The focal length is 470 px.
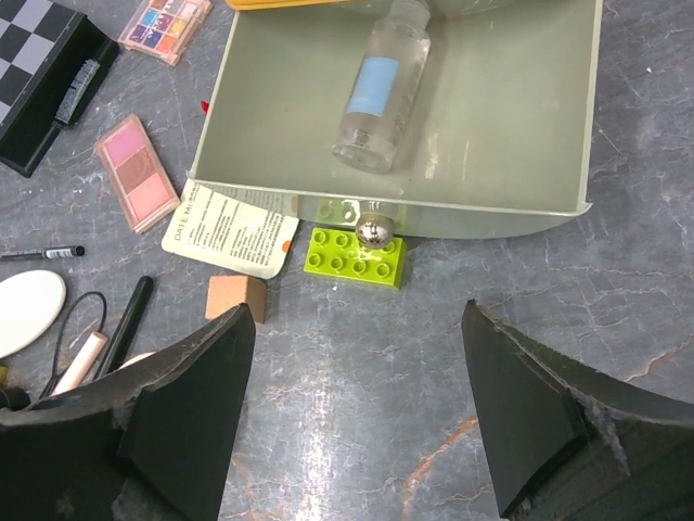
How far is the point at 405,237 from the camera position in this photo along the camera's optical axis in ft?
1.061

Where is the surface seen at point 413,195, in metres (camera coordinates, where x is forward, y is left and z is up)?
(0.315, -0.045, 0.043)

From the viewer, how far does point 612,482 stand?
6.0cm

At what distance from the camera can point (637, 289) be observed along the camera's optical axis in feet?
0.890

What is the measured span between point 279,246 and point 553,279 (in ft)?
0.619

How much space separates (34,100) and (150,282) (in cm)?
21.4

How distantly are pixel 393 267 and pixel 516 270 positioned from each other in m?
0.079

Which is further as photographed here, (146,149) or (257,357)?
(146,149)

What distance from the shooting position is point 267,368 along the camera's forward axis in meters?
0.330

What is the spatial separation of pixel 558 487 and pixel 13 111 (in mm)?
513

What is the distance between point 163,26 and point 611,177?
0.408m

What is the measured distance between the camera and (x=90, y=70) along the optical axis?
0.443 meters

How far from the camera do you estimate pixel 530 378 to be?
3.51 inches

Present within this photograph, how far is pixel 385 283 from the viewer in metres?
0.302

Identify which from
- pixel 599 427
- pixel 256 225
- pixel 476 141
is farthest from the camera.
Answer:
pixel 256 225

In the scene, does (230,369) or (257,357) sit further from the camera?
(257,357)

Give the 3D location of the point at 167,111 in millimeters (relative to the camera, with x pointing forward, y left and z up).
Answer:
(422, 159, 133)

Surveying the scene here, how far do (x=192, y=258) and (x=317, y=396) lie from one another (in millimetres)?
149

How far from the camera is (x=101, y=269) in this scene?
0.398 meters

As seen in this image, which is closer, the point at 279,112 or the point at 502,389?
the point at 502,389

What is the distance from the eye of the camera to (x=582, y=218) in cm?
29.1

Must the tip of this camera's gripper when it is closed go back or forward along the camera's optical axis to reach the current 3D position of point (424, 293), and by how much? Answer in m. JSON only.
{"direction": "forward", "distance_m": 0.160}

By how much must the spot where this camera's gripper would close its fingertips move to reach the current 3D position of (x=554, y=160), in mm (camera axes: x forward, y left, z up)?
(89, -104, 69)

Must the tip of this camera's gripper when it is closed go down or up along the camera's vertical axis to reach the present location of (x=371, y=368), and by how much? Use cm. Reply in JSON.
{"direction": "down", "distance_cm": 5.4}

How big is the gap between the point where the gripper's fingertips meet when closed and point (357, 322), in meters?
0.171

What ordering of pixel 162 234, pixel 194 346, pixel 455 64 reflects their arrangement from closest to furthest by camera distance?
pixel 194 346
pixel 455 64
pixel 162 234

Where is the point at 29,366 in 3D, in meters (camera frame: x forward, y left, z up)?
(0.395, 0.263, -0.088)
